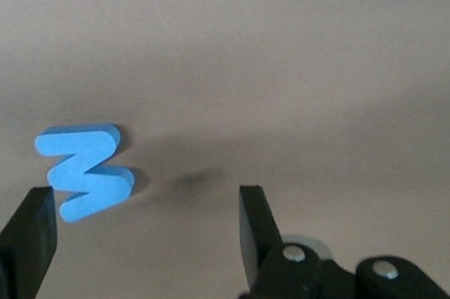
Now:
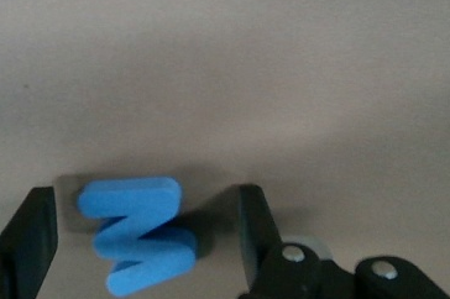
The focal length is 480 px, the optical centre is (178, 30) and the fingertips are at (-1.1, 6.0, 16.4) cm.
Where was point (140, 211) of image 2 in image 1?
[85, 149]
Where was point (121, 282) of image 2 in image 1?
[71, 210]
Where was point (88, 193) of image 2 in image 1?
[45, 135]
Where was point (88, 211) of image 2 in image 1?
[45, 151]
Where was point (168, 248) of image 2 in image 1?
[108, 181]
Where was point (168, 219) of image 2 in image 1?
[108, 156]
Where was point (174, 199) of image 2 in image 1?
[113, 140]
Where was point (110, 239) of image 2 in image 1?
[61, 173]
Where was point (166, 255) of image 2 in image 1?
[106, 186]
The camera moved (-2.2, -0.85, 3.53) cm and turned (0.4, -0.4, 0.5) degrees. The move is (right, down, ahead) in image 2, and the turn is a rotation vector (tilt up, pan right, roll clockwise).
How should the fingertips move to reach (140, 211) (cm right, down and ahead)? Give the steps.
Match in image 1: (85, 149)
Lens distortion: small
Corrected for the turn = (85, 149) rotated by (-0.4, 0.4, -0.5) degrees = (89, 153)
Shift in y = 153 − 211 = -58 px
Pixels from centre = 153 − 30 = 123 px
Depth = (focal length × move down − pixels from centre × move ahead) ÷ shift = (480 × (-0.85) − 123 × 3.53) ÷ (-58) = (-408 − 434.19) ÷ (-58) = -842.19 ÷ (-58) = 14.5 cm
Right of the camera = (x − centre x) × depth ÷ focal length = (140 − 178) × 14.5 ÷ 480 = -1.1 cm
Down from the camera = (y − centre y) × depth ÷ focal length = (211 − 30) × 14.5 ÷ 480 = 5.5 cm
Offset = (right, down, depth) − fingertips = (-1.1, 5.5, 14.5) − (-1.1, 6.0, 16.4) = (0.0, -0.5, -1.9) cm
Between the fingers? yes
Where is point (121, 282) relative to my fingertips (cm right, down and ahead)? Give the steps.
Match in image 1: (71, 210)
Lens distortion: small
Corrected for the turn = (71, 210) rotated by (-0.4, 0.4, -0.5) degrees = (76, 214)
Shift in y = 214 − 282 = -68 px
Pixels from centre = 214 − 30 = 184 px
Depth = (focal length × move down − pixels from centre × move ahead) ÷ shift = (480 × (-0.85) − 184 × 3.53) ÷ (-68) = (-408 − 649.52) ÷ (-68) = -1057.52 ÷ (-68) = 15.6 cm
Right of the camera = (x − centre x) × depth ÷ focal length = (121 − 178) × 15.6 ÷ 480 = -1.9 cm
Down from the camera = (y − centre y) × depth ÷ focal length = (282 − 30) × 15.6 ÷ 480 = 8.2 cm
Offset = (right, down, depth) − fingertips = (-1.9, 8.2, 15.6) − (-1.1, 6.0, 16.4) = (-0.8, 2.2, -0.8) cm
Between the fingers? no
